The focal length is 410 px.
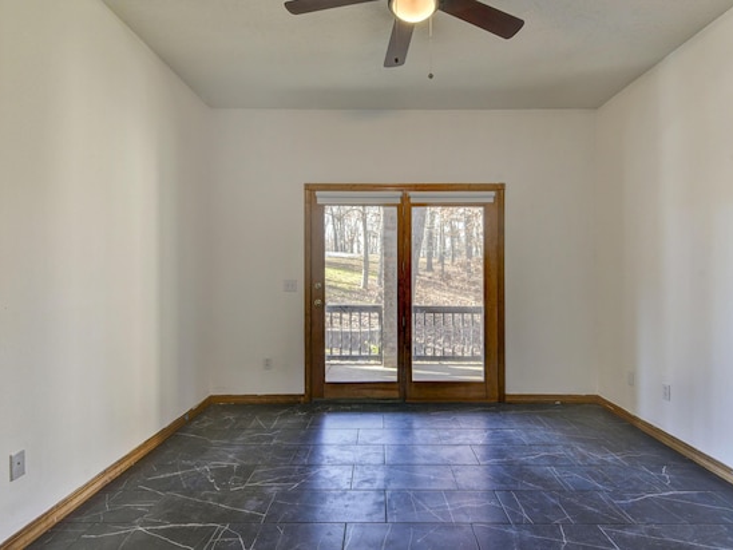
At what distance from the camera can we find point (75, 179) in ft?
7.44

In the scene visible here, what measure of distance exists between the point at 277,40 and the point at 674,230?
3.03 meters

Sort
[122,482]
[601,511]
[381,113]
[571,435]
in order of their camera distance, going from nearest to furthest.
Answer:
[601,511] → [122,482] → [571,435] → [381,113]

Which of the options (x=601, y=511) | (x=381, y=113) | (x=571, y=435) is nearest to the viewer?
(x=601, y=511)

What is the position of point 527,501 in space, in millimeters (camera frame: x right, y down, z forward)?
(872, 1219, 2193)

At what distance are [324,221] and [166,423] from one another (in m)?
2.13

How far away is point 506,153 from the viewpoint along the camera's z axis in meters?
3.92

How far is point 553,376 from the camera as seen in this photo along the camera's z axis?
12.8 ft

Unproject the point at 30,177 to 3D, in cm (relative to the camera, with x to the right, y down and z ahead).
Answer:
(-155, -45, 198)

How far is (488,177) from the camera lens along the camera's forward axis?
3.93m

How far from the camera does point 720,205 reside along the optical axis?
96.6 inches

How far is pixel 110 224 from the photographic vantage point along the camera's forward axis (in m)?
2.55

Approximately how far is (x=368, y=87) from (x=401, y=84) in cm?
28

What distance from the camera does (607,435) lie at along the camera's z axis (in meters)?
3.07

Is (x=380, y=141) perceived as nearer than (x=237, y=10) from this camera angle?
No

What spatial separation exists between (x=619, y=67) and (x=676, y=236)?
1.34 m

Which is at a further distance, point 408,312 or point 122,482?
point 408,312

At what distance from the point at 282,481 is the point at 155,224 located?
6.52 ft

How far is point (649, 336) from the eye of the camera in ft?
10.2

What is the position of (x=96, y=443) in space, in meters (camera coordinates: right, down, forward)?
(-1.52, 0.95, 2.41)

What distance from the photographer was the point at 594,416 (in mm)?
3474

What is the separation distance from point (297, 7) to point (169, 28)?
3.77 ft
